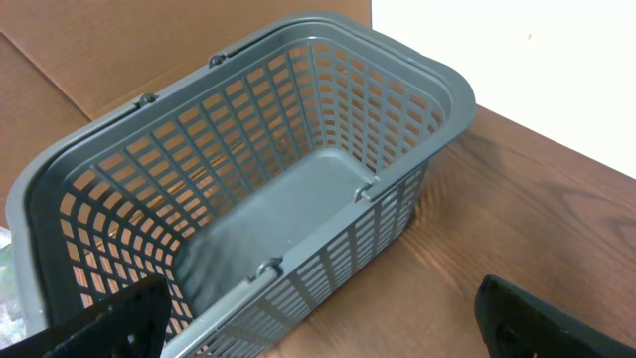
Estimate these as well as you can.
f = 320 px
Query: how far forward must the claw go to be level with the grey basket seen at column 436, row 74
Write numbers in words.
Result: two hundred eighty millimetres
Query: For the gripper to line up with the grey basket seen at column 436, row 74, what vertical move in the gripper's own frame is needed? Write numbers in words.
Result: twenty-three millimetres up
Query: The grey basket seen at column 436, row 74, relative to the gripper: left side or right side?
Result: right
